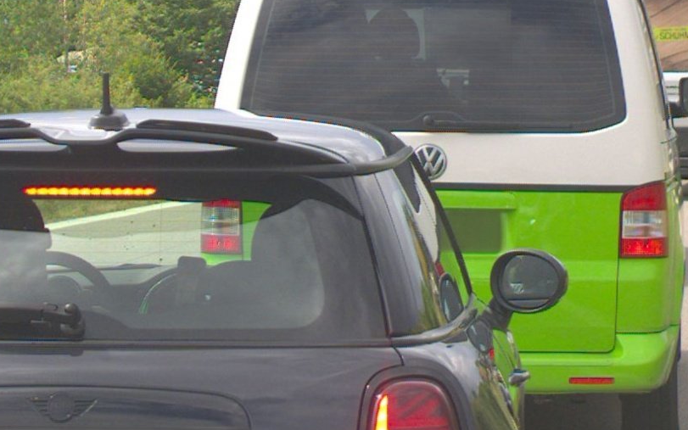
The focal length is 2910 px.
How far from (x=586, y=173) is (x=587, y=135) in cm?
18

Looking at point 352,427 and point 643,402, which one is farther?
point 643,402

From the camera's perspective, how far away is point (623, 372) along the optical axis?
35.2 feet

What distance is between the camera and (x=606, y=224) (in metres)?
10.7

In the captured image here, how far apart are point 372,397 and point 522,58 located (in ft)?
18.7

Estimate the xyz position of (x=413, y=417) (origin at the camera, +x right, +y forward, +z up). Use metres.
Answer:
(0.13, 5.34, -0.37)

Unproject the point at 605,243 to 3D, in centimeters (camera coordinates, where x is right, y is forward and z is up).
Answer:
(96, 1076, -11)

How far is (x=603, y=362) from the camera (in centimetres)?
1076

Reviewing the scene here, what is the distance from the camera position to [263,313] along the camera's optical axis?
17.8 feet

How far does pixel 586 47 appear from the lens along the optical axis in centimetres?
1090

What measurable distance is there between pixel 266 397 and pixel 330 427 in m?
0.13

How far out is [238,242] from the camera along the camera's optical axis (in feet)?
17.4

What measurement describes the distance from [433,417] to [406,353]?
13 centimetres

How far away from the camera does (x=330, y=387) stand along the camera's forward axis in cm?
530

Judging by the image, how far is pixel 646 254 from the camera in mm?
10766

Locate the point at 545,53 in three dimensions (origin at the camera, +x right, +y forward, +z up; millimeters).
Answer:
(907, 13038, 718)

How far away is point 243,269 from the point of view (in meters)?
5.34

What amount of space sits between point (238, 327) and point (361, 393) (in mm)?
256

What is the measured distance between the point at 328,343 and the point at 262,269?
21cm
